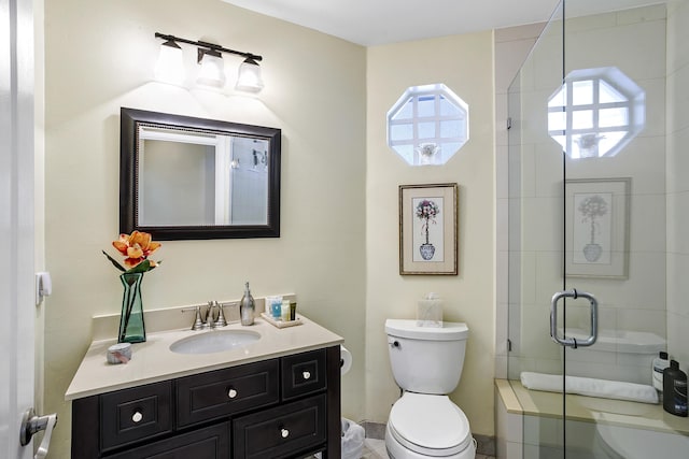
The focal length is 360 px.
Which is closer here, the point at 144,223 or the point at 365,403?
the point at 144,223

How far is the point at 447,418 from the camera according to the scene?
1778mm

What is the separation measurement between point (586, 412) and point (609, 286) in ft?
1.75

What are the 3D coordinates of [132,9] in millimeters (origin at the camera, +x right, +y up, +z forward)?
(-954, 995, 1634)

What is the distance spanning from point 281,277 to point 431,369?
3.25 feet

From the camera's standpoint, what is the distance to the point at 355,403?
2326mm

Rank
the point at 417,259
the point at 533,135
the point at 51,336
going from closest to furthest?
the point at 51,336 → the point at 533,135 → the point at 417,259

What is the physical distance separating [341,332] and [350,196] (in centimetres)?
86

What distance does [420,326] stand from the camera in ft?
7.00

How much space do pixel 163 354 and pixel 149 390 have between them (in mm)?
217

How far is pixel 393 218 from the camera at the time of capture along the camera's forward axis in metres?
2.35

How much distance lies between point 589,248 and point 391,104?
4.64 ft

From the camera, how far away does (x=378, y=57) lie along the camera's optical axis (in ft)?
7.69

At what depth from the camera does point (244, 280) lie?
1932mm

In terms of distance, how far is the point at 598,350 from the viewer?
4.79 feet

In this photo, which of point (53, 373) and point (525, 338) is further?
point (525, 338)

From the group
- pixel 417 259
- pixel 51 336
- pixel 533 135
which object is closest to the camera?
pixel 51 336

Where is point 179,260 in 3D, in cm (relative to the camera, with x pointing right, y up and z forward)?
(-80, -15, 175)

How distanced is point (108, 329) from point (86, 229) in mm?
445

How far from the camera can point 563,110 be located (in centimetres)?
164

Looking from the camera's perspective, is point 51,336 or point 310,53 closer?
point 51,336

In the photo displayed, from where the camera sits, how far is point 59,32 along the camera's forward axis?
1490 millimetres

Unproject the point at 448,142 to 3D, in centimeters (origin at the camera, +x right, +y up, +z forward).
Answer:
(66, 55, 230)
